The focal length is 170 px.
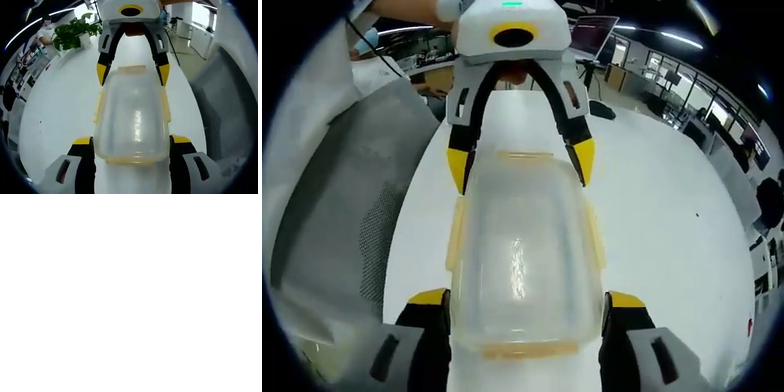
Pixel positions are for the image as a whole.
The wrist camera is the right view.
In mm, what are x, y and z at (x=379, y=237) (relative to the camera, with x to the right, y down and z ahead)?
(-219, 44, 190)

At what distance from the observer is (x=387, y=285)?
151 millimetres

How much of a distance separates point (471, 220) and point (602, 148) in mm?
300

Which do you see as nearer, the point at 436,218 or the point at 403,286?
the point at 403,286

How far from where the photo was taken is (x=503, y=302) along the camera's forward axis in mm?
157

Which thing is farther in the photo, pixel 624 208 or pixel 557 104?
pixel 624 208

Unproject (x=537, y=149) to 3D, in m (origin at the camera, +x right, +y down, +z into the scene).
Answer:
(0.024, -0.108, 0.300)

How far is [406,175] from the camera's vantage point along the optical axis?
263 mm

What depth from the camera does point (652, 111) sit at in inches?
122.24

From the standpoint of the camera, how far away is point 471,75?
11.4 centimetres

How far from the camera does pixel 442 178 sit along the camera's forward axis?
0.248 m

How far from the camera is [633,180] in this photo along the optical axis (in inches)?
11.07

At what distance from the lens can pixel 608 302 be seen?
0.088m

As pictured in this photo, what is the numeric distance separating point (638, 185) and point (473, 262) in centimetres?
31.1

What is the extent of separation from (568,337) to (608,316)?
98 millimetres

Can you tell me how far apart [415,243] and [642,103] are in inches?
222.81

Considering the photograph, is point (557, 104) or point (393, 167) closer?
point (557, 104)
